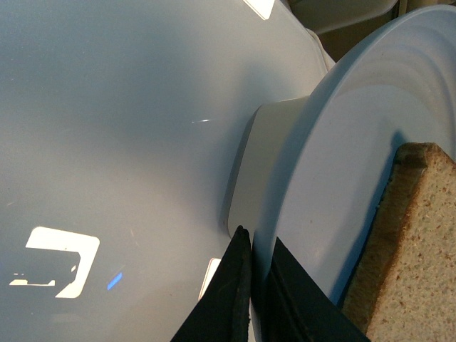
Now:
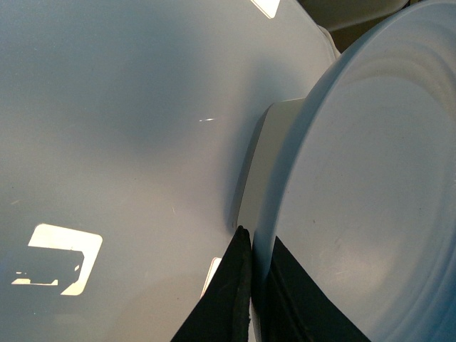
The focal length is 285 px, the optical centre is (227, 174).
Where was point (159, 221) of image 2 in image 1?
[154, 222]
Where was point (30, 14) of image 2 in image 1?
[24, 21]
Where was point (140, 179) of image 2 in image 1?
[135, 180]
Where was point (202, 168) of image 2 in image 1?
[196, 169]
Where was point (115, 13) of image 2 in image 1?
[107, 19]
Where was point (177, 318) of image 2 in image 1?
[174, 318]
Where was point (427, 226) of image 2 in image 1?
hidden
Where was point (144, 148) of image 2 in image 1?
[138, 150]
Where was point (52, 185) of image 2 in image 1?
[48, 187]
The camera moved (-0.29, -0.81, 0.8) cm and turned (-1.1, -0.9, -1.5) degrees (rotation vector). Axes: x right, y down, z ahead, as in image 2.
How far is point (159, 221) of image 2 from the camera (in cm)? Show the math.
Same point in image 1: (154, 222)
Lens distortion: small
With the camera's turn undone = (154, 222) rotated by (1.1, 0.9, 1.5) degrees = (158, 214)
Shift in y = 214 − 221 = -7 px, too small to triangulate
Depth by eye ≈ 37.3 cm
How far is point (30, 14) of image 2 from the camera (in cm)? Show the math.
Same point in image 1: (24, 21)
Lens distortion: small
With the camera's turn undone = (24, 21) rotated by (1.1, 0.9, 1.5) degrees = (33, 10)
Shift in y = 10 − 14 = -4 px, too small to triangulate
Depth by eye ≈ 27.8 cm
